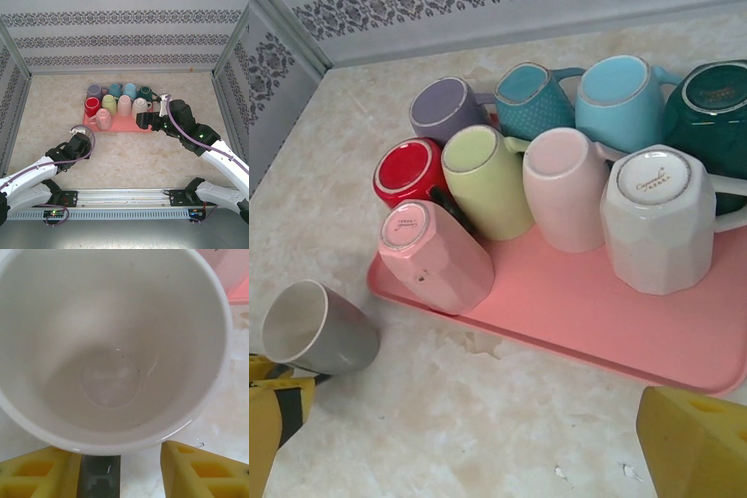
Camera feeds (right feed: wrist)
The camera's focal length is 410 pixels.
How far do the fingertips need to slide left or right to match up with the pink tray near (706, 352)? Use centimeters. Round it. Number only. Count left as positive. -19
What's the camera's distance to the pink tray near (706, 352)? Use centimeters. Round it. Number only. 31
